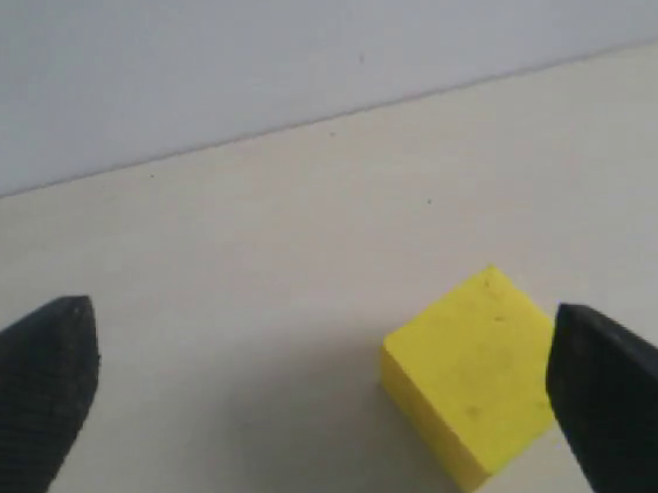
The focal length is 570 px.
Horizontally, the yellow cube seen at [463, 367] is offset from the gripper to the right.
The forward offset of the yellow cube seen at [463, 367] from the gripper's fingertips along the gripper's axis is 7.5 cm.
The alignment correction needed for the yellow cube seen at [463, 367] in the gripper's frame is 4.9 cm to the right and 6.4 cm down.
